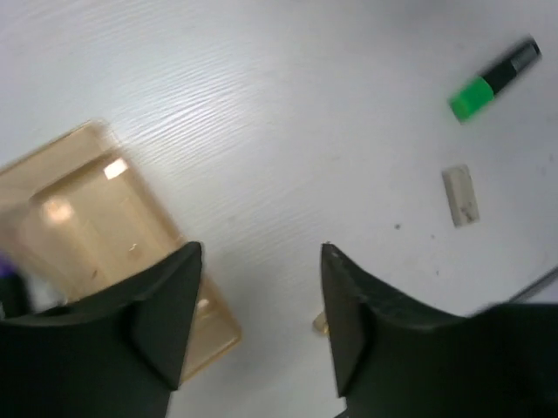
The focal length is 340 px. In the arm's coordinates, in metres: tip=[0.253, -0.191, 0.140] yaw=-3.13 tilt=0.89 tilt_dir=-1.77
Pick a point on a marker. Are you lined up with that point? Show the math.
Marker: pixel (481, 91)
Going straight down, the gripper lands at: (226, 229)
Offset right in the image ≈ 0.224 m
Offset up in the image ≈ 0.121 m
Image right, in the arm's axes = (cos(yaw), sin(yaw)) = (cos(-3.13), sin(-3.13)) = (-1.000, -0.012)
Image up, in the arm's axes = (-sin(yaw), cos(yaw)) = (0.012, -1.000)
Move = offset right * image right + offset up * image up = 0.224 * (-1.000, -0.012) + 0.121 * (0.012, -1.000) = (-0.223, -0.124) m
Target = tip + move = (0.253, -0.191) + (-0.223, -0.124) = (0.030, -0.315) m
Length of the move = sqrt((-0.223)^2 + (-0.124)^2) = 0.255 m
Lined up (within 0.02 m)? 0.255 >= 0.02, so no
